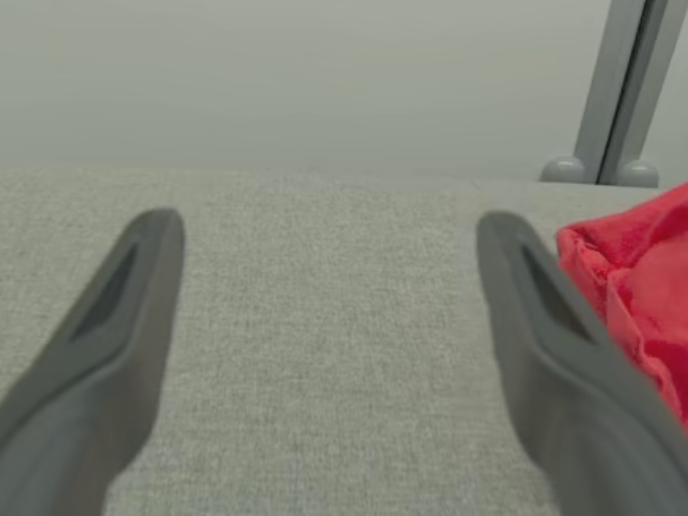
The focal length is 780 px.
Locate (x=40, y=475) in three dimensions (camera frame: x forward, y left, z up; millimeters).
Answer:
(70, 26, -19)

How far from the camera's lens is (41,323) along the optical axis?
0.928ft

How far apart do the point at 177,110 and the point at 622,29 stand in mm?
399

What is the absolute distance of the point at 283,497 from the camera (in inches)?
8.86

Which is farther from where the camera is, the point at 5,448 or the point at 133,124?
the point at 133,124

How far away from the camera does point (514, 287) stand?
90mm

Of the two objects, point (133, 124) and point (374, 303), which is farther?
point (133, 124)

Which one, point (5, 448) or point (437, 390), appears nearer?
point (5, 448)

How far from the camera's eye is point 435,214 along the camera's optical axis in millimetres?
373

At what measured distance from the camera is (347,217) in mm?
366

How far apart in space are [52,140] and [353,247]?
0.47 metres

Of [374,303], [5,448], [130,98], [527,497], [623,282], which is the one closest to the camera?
[5,448]

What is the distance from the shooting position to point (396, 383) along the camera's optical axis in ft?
0.87

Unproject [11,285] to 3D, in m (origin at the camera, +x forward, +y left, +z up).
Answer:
(0.304, 0.129, -0.010)

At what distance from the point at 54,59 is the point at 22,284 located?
42.8 centimetres

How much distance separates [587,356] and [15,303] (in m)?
0.26

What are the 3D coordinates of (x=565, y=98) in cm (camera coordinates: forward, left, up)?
(68.7, -20.0, 14.4)

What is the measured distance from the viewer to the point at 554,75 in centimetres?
67.4

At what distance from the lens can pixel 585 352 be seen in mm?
80

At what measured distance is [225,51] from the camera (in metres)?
0.66

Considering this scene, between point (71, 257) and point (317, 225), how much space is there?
0.352ft

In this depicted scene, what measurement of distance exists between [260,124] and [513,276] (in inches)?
24.79

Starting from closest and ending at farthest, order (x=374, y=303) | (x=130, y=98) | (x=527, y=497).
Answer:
(x=527, y=497), (x=374, y=303), (x=130, y=98)
